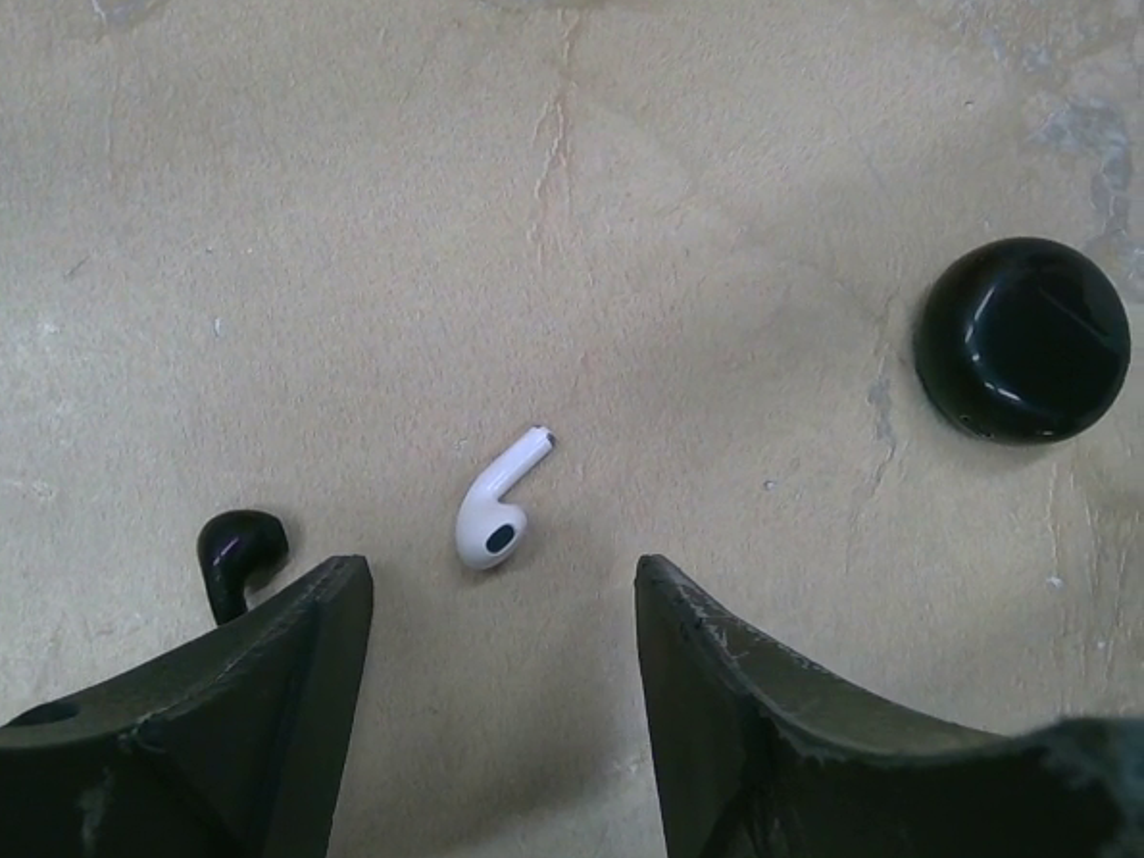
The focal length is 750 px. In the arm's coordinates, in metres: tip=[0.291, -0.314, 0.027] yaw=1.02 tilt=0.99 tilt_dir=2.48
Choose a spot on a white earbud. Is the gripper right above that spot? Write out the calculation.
White earbud: at (497, 501)
Where the gripper would land: (495, 572)
Error right in the picture ≈ 0.000 m
Error up in the picture ≈ 0.015 m
Picture right, in the arm's axes = (cos(yaw), sin(yaw)) = (cos(1.02), sin(1.02)) = (0.523, 0.852)
Picture up, in the arm's axes = (-sin(yaw), cos(yaw)) = (-0.852, 0.523)
Move = error right × picture right + error up × picture up = 0.000 × (0.523, 0.852) + 0.015 × (-0.852, 0.523) = (-0.013, 0.008) m
Goal = tip + move = (0.291, -0.314) + (-0.013, 0.008) = (0.278, -0.306) m
Length of the move = √((-0.013)² + 0.008²) = 0.015 m
Lined up (within 0.02 m)? 0.015 < 0.02, so yes
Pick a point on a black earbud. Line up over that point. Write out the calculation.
Black earbud: at (241, 551)
Where the gripper would land: (495, 572)
Error right in the picture ≈ -0.049 m
Error up in the picture ≈ 0.004 m
Picture right, in the arm's axes = (cos(yaw), sin(yaw)) = (cos(1.02), sin(1.02)) = (0.523, 0.852)
Picture up, in the arm's axes = (-sin(yaw), cos(yaw)) = (-0.852, 0.523)
Move = error right × picture right + error up × picture up = -0.049 × (0.523, 0.852) + 0.004 × (-0.852, 0.523) = (-0.029, -0.040) m
Goal = tip + move = (0.291, -0.314) + (-0.029, -0.040) = (0.262, -0.354) m
Length of the move = √((-0.029)² + (-0.040)²) = 0.049 m
Lined up before the move (within 0.02 m)? 0.049 ≥ 0.02, so no
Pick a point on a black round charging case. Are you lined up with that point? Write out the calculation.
Black round charging case: at (1023, 339)
Where the gripper would land: (495, 572)
Error right in the picture ≈ 0.118 m
Error up in the picture ≈ 0.052 m
Picture right, in the arm's axes = (cos(yaw), sin(yaw)) = (cos(1.02), sin(1.02)) = (0.523, 0.852)
Picture up, in the arm's axes = (-sin(yaw), cos(yaw)) = (-0.852, 0.523)
Move = error right × picture right + error up × picture up = 0.118 × (0.523, 0.852) + 0.052 × (-0.852, 0.523) = (0.017, 0.128) m
Goal = tip + move = (0.291, -0.314) + (0.017, 0.128) = (0.308, -0.186) m
Length of the move = √(0.017² + 0.128²) = 0.129 m
Lined up (within 0.02 m)? 0.129 ≥ 0.02, so no
